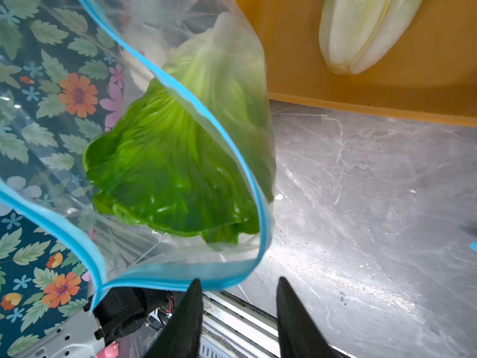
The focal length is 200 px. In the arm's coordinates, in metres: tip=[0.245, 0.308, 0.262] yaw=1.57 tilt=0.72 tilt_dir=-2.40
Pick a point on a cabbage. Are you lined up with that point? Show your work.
Cabbage: at (362, 26)
Where the gripper would land if lowered straight down: (317, 217)
Error right in the image ≈ 0.059 m
Error up in the image ≈ 0.206 m
Image right, in the arm's axes = (cos(yaw), sin(yaw)) = (cos(1.57), sin(1.57)) = (0.001, 1.000)
Image up, in the arm's axes = (-sin(yaw), cos(yaw)) = (-1.000, 0.001)
Move = error right × image right + error up × image up = 0.059 × (0.001, 1.000) + 0.206 × (-1.000, 0.001) = (-0.206, 0.059) m
Target = tip + move = (0.245, 0.308) + (-0.206, 0.059) = (0.039, 0.367) m
Distance to move = √((-0.206)² + 0.059²) = 0.214 m
Lined up (within 0.02 m)? 0.214 ≥ 0.02, so no
